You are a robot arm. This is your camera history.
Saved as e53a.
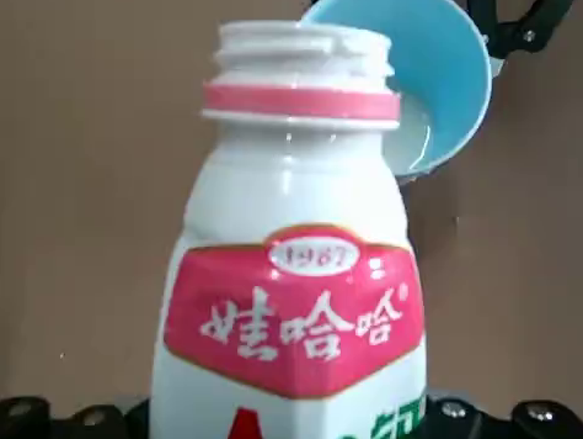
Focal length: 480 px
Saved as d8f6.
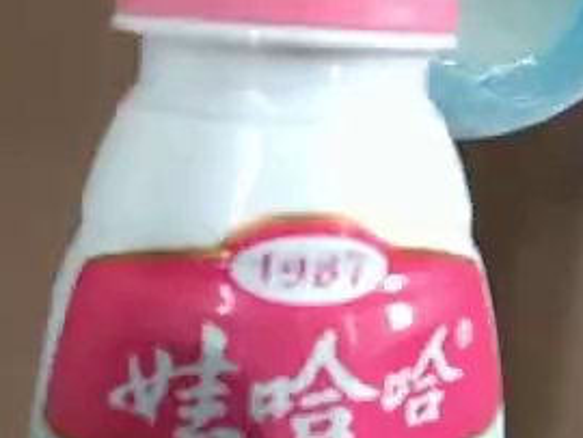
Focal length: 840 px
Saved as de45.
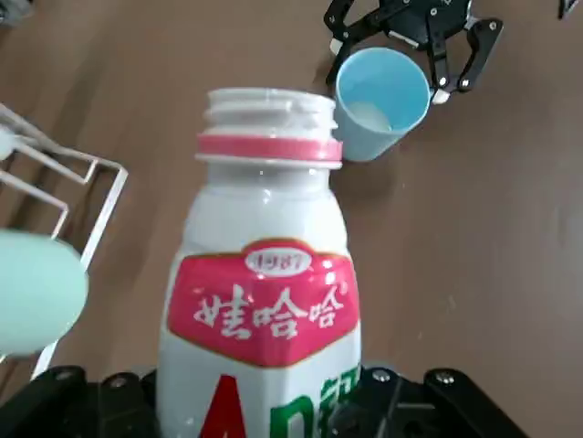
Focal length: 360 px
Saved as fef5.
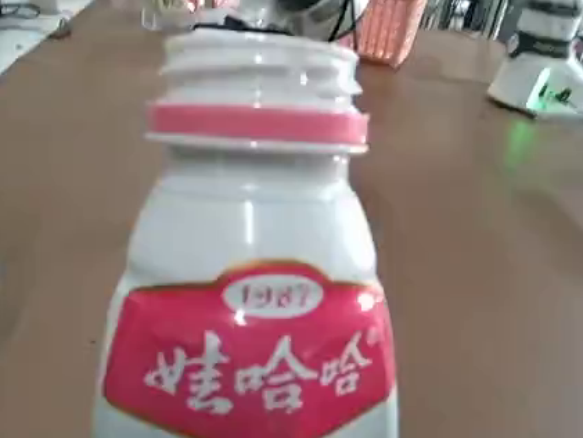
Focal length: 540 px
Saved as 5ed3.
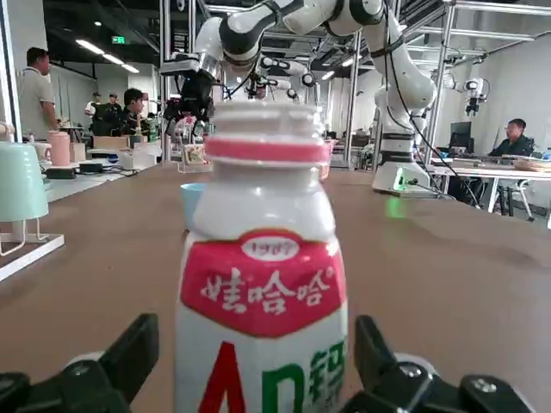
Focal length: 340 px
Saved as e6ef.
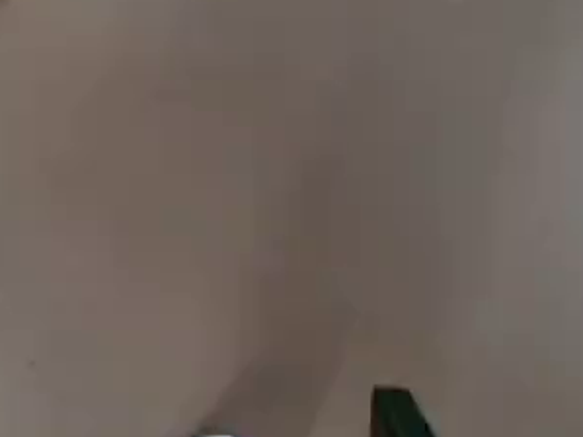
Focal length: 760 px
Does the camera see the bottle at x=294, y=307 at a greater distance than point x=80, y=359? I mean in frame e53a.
Nope
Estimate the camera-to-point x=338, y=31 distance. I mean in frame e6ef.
~52.5 cm
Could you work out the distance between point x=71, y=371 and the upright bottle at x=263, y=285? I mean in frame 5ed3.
~6.2 cm
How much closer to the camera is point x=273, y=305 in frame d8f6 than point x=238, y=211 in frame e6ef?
42.8 cm
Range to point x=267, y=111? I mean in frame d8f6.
~8.4 cm
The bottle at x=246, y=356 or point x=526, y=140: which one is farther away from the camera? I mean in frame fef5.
Point x=526, y=140
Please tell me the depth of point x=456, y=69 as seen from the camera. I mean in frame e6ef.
~55.1 cm
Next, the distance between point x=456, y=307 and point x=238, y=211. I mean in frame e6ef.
~16.9 cm
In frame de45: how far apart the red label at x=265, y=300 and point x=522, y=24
~50.5 cm
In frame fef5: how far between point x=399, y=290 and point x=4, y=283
~37.0 cm
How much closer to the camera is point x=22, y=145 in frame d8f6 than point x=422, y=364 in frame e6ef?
28.4 cm
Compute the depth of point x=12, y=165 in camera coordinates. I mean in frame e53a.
~27.2 cm
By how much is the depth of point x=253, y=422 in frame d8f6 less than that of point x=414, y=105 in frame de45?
22.6 cm
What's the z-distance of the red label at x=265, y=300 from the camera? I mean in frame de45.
~7.6 cm
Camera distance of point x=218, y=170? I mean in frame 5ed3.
~10.0 cm
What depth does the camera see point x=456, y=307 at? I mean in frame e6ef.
~55.2 cm
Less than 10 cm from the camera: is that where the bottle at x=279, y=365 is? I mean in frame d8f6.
Yep
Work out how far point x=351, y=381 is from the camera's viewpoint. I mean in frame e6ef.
~53.0 cm
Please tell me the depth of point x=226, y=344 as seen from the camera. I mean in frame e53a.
~7.9 cm
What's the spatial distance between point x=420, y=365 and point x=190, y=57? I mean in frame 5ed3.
~89.8 cm
